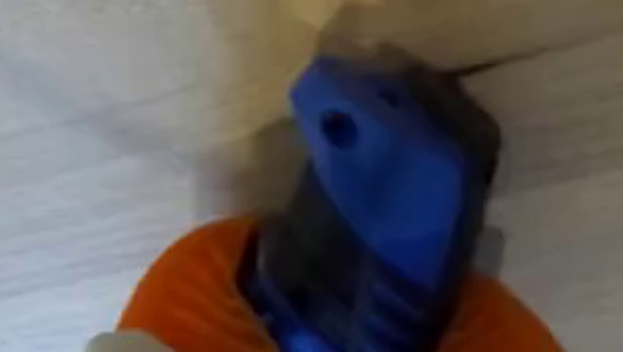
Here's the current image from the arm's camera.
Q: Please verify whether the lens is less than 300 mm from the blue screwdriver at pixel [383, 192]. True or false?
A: true
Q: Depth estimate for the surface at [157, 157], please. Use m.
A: 0.188 m
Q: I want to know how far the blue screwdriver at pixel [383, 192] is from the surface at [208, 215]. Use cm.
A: 5.2 cm
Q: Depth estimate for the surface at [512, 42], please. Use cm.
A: 16.7 cm
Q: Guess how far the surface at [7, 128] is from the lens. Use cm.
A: 18.6 cm
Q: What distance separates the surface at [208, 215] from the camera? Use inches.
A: 7.7 in
